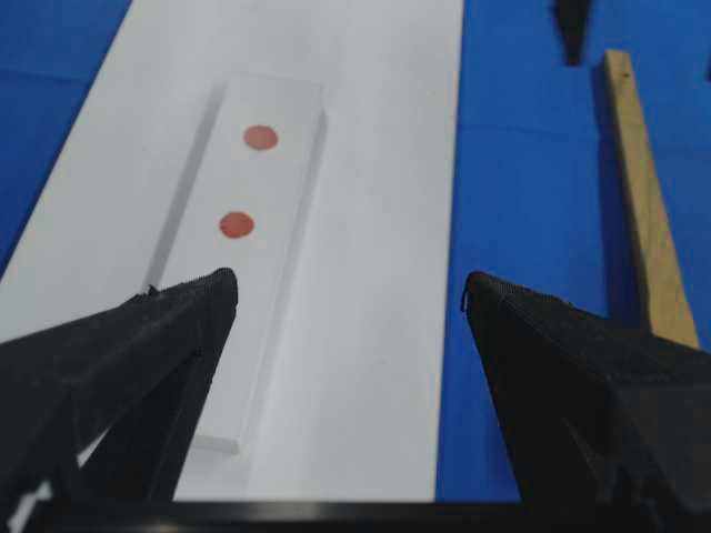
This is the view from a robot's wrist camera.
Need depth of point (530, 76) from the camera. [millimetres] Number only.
462
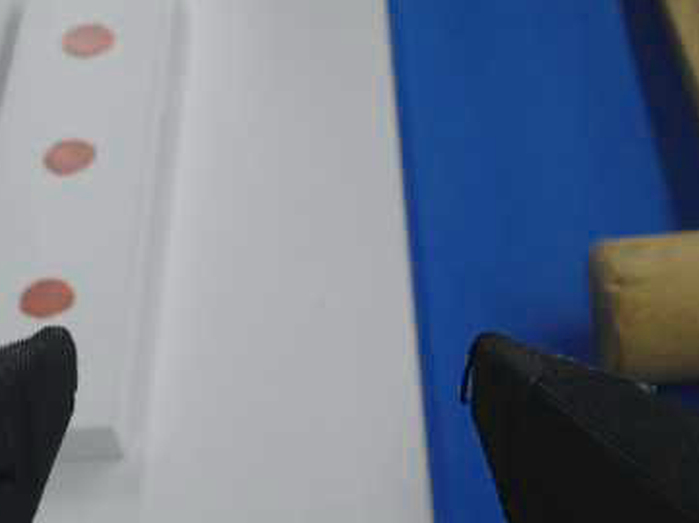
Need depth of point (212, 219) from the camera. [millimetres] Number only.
411
